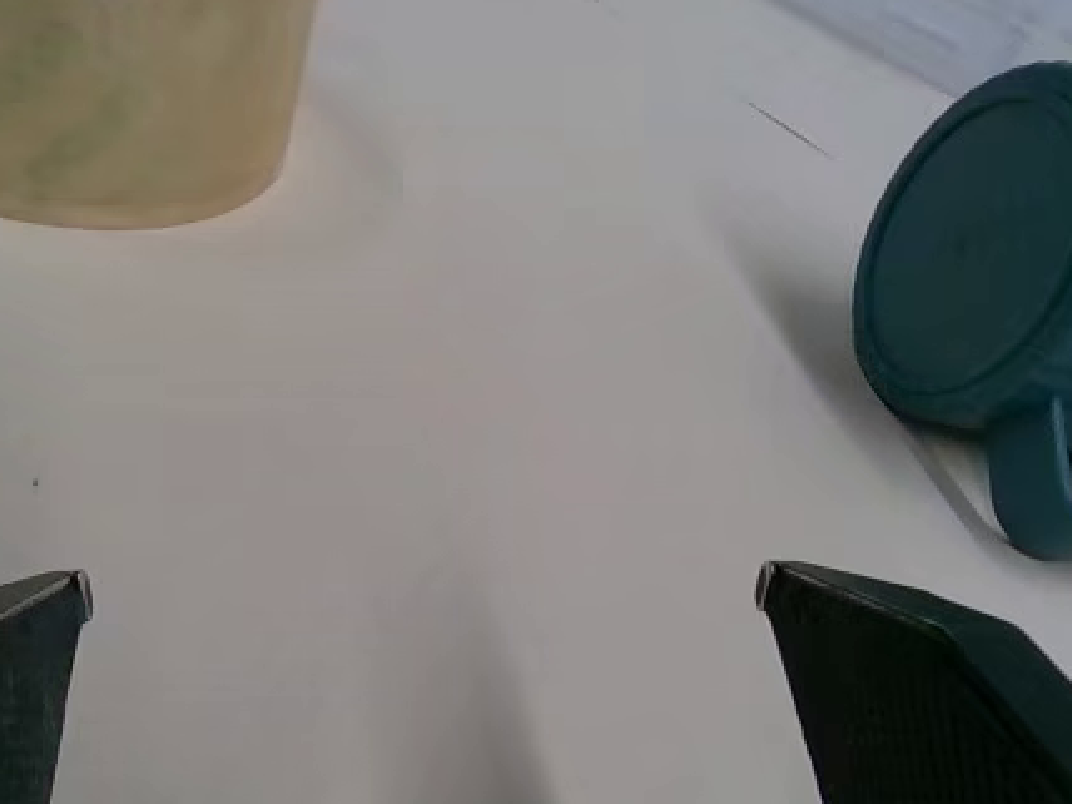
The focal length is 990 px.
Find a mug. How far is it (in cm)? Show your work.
Pixel: (1055, 271)
Edge pixels: (1029, 66), (1029, 554)
Apparent size = 554 − 66 = 488 px
Physical size ≈ 10.1 cm
Distance from the camera = focal length × physical size ÷ apparent size = 990 × 10.1 ÷ 488 = 20.5 cm
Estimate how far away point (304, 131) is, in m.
0.241
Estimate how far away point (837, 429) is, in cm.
22.1
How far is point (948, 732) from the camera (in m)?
0.071
